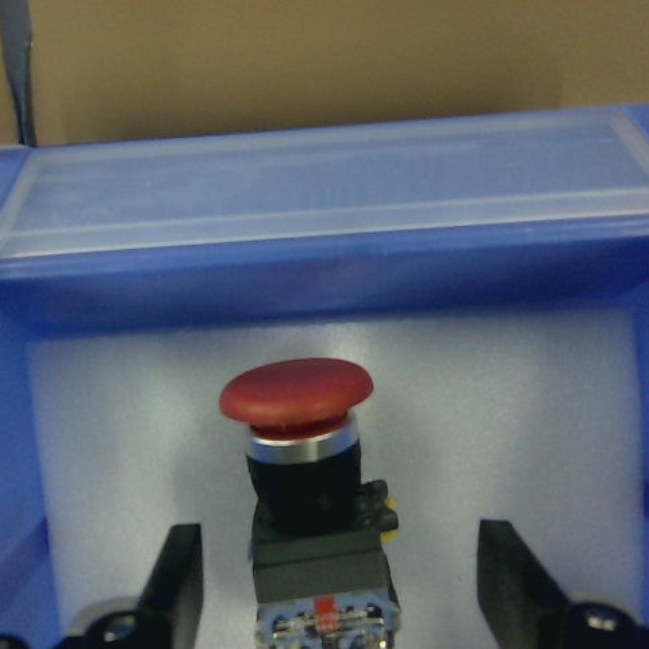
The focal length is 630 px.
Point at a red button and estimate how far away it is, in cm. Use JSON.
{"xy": [291, 398], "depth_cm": 15.0}
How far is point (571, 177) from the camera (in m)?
0.14
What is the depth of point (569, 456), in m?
0.18
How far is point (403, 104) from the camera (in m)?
0.20
